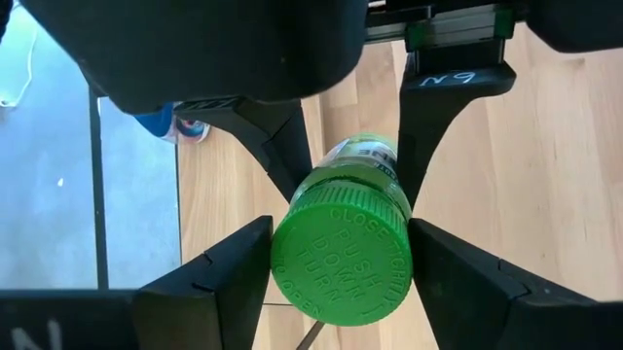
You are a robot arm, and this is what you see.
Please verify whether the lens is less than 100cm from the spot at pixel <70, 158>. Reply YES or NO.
NO.
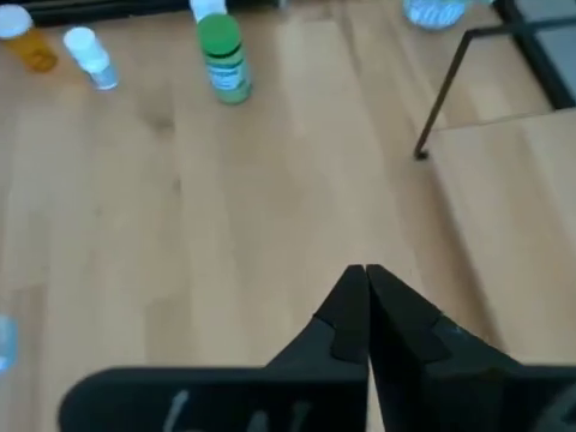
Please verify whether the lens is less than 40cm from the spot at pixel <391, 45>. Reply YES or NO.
NO.
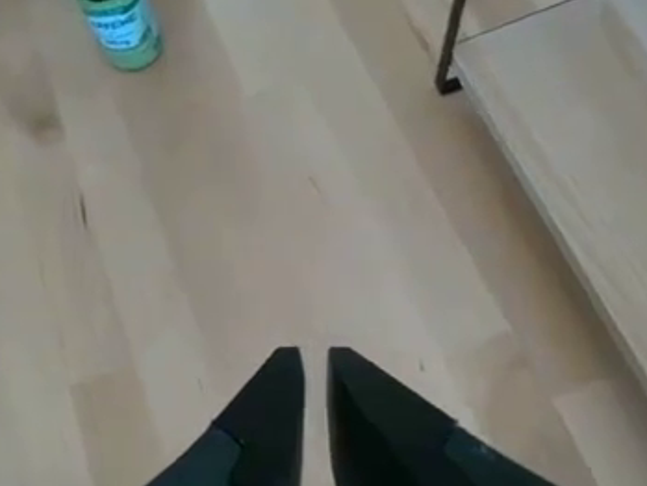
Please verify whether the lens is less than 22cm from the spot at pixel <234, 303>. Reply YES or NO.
NO.
